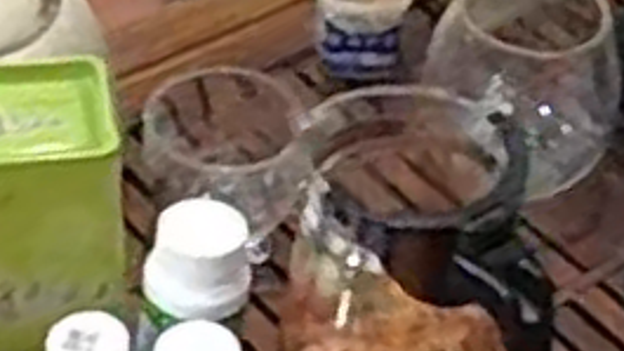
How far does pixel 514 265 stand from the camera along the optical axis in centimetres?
52.2

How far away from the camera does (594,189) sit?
743 mm

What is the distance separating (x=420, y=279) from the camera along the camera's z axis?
0.532 meters

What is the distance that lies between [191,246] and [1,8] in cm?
13.5

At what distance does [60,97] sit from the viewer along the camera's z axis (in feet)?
1.940

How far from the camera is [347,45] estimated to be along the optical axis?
0.786 m

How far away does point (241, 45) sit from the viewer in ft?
2.623

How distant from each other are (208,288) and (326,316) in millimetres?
50

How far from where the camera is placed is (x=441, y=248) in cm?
52.7

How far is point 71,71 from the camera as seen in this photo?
603mm

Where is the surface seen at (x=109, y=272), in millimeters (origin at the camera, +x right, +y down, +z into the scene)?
(-81, 39, 606)

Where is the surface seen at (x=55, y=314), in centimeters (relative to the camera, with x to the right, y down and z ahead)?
(-10.3, 5.6, 60.6)

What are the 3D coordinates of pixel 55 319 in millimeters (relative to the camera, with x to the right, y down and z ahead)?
(-103, 58, 605)

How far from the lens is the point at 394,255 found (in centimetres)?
53.3
